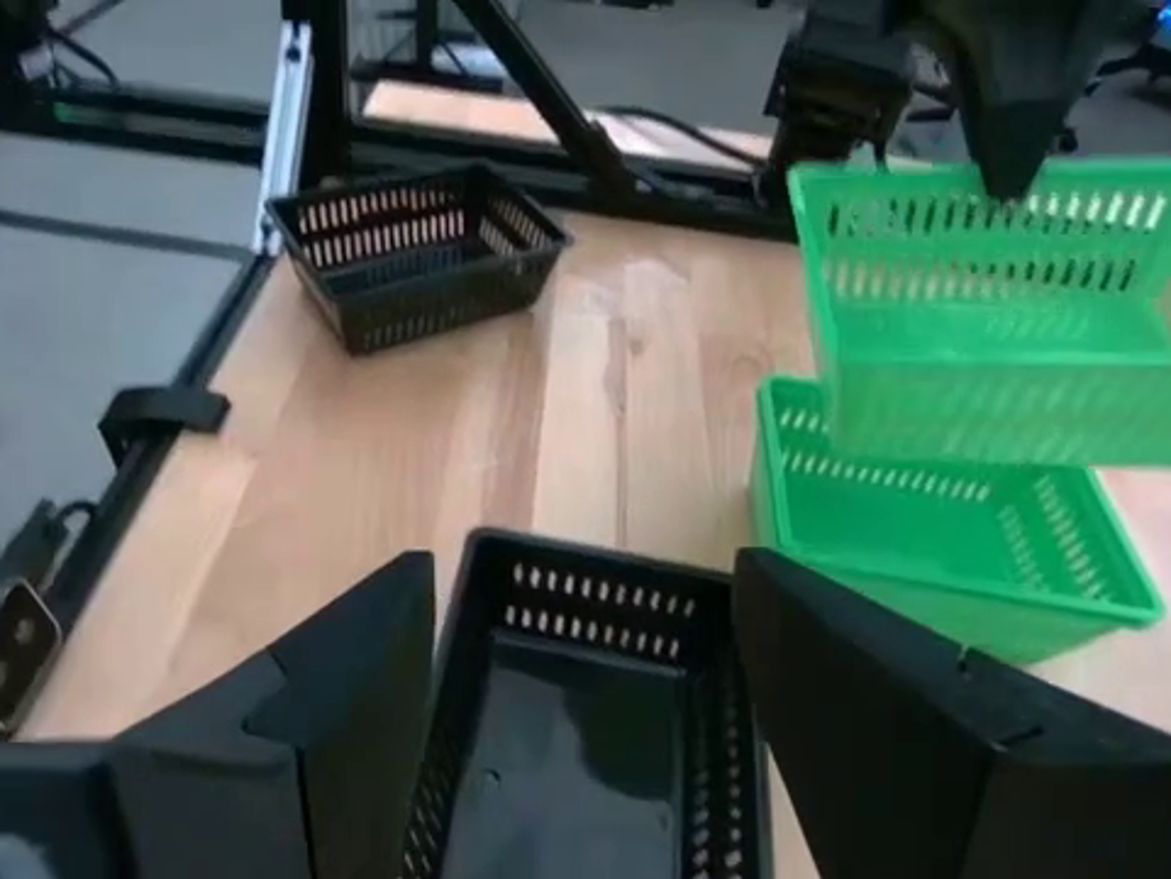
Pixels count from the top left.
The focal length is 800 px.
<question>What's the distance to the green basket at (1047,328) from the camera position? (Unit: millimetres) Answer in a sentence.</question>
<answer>The depth of the green basket at (1047,328) is 300 mm.</answer>
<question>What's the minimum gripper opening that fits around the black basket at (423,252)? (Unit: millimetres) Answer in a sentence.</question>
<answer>The width of the black basket at (423,252) is 152 mm.</answer>
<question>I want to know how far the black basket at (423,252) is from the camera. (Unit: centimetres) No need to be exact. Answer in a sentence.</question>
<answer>The camera sees the black basket at (423,252) at a depth of 53 cm.</answer>
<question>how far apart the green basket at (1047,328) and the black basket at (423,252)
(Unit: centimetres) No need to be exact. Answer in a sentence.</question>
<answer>Measured point to point, the green basket at (1047,328) and the black basket at (423,252) are 35 cm apart.</answer>
